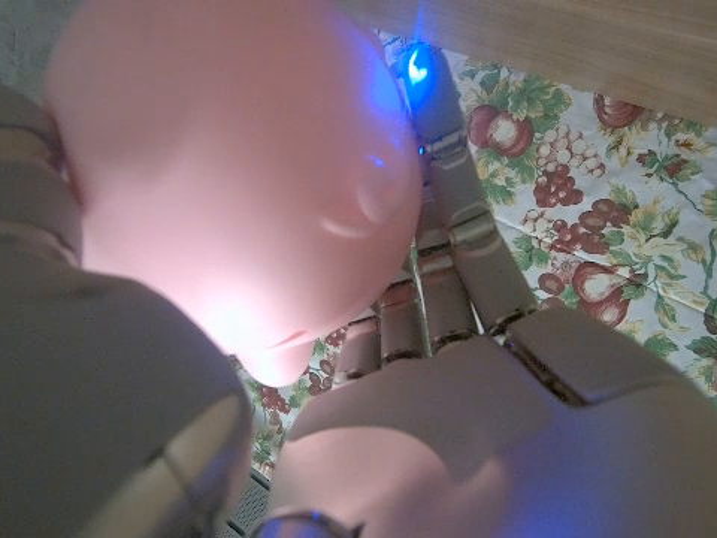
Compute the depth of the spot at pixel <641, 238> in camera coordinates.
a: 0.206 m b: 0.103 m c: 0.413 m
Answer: c: 0.413 m
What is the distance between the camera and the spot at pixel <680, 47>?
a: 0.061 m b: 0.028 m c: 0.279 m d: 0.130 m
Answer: c: 0.279 m
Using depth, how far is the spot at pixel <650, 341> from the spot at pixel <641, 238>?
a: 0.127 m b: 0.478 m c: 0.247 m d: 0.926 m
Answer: a: 0.127 m
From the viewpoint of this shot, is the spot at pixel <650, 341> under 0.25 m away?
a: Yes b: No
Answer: b: No
